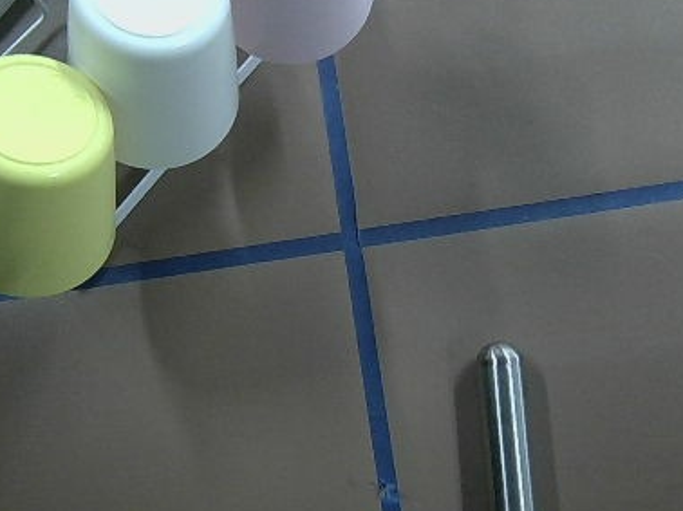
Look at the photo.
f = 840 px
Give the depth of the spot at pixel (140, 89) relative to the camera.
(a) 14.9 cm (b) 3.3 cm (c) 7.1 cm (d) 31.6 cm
(d)
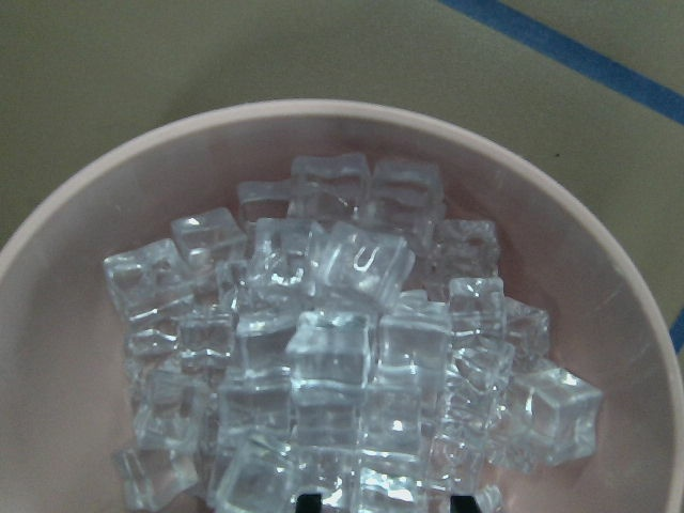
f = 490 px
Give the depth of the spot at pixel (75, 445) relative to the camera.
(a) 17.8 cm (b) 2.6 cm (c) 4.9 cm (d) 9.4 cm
(a)
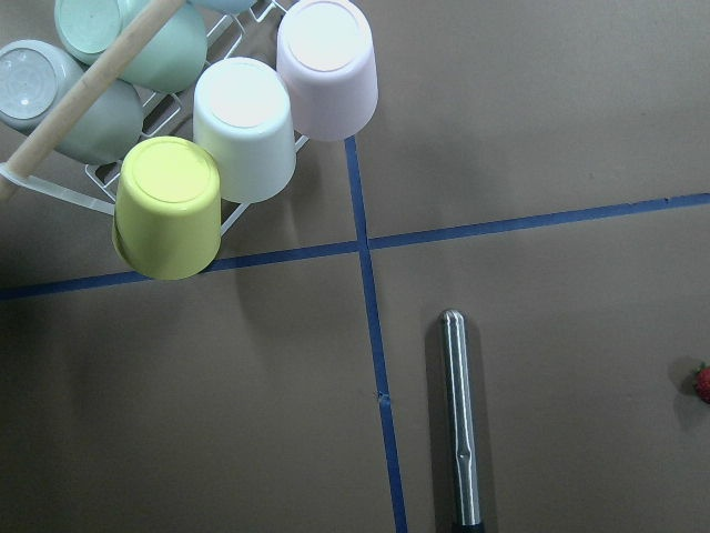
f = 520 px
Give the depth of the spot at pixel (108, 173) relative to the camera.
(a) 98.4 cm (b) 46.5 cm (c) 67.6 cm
(b)
